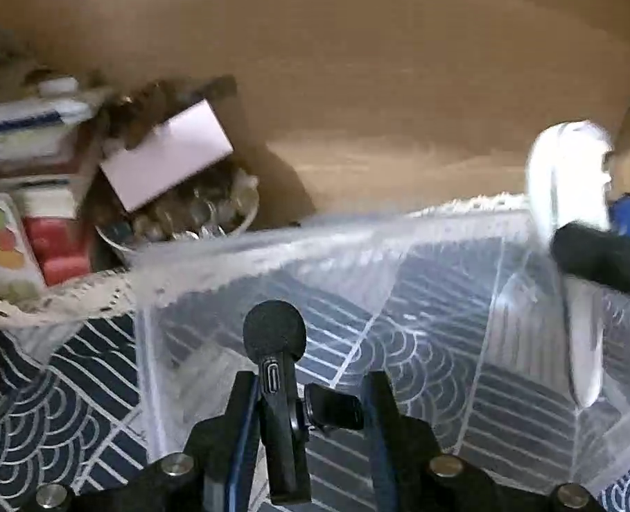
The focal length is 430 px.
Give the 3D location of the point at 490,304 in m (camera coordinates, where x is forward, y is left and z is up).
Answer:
(0.282, -0.124, -0.033)

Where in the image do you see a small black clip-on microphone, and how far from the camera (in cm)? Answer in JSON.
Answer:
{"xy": [277, 385], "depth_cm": 11.2}

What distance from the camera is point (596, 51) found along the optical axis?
31.5 centimetres

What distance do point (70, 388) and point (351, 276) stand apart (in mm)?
187

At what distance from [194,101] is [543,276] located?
10.08 inches

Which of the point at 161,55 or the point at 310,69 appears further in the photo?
the point at 310,69

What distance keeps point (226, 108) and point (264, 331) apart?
0.214 m

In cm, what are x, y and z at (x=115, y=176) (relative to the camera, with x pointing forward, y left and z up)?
(21.9, 11.2, 4.6)

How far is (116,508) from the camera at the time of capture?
6.5 centimetres

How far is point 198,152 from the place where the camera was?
9.05 inches

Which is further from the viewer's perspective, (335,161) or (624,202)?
(335,161)

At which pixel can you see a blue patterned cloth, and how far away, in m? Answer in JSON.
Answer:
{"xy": [50, 406], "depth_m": 0.177}

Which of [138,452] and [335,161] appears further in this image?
[335,161]

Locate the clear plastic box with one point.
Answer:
(452, 316)

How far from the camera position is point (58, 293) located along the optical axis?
0.691ft

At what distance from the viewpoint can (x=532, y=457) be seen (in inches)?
7.51

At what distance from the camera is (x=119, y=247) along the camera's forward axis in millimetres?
226

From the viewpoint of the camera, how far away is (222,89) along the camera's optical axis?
283 mm

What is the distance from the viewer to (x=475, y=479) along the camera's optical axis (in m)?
0.067

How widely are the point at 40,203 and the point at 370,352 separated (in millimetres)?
198
